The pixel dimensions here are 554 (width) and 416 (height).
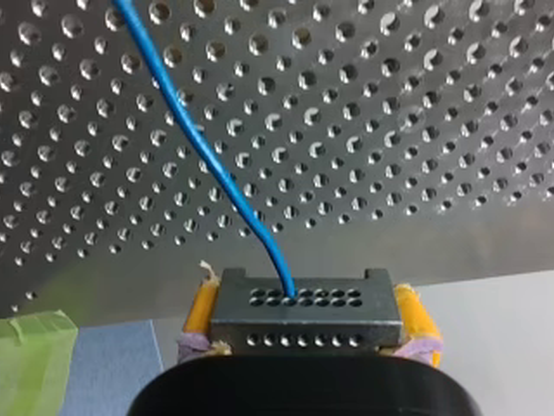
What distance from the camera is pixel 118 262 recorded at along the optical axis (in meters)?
0.330

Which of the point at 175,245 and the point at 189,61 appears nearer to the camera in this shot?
the point at 189,61

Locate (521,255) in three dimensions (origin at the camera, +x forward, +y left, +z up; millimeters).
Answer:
(328, -157, -30)

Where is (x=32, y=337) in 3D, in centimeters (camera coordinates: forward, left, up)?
(37.4, 17.2, -9.1)

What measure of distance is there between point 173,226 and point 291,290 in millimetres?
204

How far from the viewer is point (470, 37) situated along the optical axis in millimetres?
240

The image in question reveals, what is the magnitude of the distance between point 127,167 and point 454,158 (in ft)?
0.581

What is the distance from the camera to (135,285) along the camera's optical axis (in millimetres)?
343

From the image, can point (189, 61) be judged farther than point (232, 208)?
No

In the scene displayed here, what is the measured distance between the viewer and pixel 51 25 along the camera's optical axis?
0.239 meters

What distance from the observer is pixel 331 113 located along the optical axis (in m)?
0.265

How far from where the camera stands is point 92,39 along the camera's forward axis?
24.2 centimetres

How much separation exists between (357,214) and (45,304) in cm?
21.5

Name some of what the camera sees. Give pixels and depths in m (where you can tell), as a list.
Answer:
- cable [191, 130]
- grey connector [303, 312]: 0.112 m

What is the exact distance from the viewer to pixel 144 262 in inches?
13.01

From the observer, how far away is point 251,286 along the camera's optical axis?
12.2 cm

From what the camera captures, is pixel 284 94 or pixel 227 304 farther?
pixel 284 94

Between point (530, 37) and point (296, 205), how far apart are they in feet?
0.476
